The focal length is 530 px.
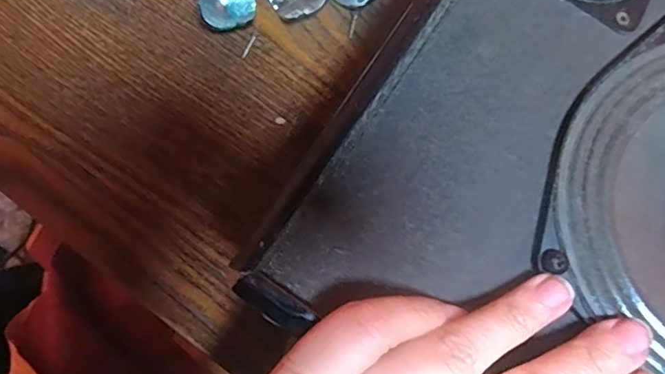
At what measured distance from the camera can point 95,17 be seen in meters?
0.282

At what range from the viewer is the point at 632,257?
173 millimetres

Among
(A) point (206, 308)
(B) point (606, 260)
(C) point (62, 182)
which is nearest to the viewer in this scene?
(B) point (606, 260)

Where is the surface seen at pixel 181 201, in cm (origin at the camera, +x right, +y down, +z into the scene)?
(-7.7, 0.7, 26.7)

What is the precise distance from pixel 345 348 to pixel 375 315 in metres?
0.012

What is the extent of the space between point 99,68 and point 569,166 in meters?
0.231

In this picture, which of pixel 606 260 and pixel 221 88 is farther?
pixel 221 88

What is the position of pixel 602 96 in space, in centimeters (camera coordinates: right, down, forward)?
(8.9, -3.0, 18.2)

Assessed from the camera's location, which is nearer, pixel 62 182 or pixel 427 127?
pixel 427 127

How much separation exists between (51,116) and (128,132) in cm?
4.3

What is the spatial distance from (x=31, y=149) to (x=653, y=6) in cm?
28.5

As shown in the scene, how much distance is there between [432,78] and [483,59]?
19mm

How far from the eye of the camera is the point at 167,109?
0.273m

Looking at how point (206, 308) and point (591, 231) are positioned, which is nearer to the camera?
point (591, 231)

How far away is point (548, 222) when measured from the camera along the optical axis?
17.2cm

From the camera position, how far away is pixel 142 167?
0.272 meters

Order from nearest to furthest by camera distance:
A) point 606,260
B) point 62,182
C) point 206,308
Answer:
point 606,260 → point 206,308 → point 62,182

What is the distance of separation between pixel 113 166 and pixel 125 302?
5.87 inches

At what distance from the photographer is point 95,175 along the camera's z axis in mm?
274

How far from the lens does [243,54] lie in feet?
0.917

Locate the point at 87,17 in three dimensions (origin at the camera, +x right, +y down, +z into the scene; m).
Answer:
(-0.134, -0.093, 0.283)

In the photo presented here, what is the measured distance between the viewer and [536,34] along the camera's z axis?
0.187 m

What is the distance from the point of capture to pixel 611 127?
0.179 metres
